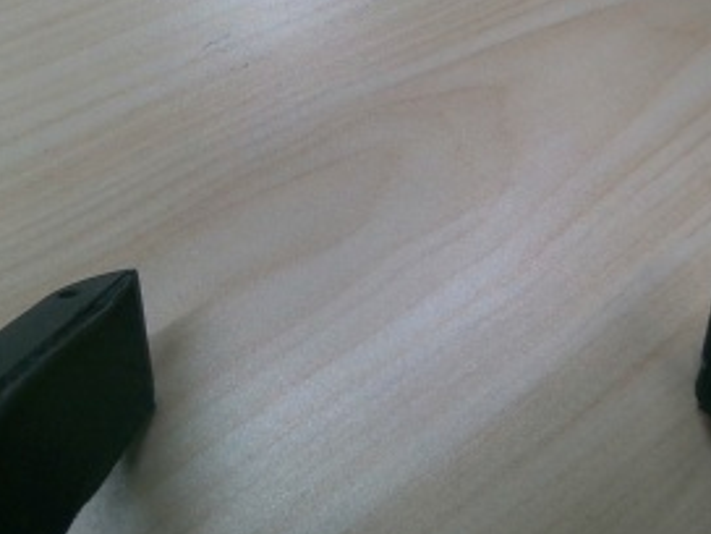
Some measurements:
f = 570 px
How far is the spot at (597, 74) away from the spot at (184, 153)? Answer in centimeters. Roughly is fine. 13
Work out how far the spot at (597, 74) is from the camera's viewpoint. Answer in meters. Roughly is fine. 0.17
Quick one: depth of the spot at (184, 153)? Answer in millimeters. 159
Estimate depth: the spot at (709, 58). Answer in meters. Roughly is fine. 0.17
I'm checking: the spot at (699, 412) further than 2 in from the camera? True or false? true
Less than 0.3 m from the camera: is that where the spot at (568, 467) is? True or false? true
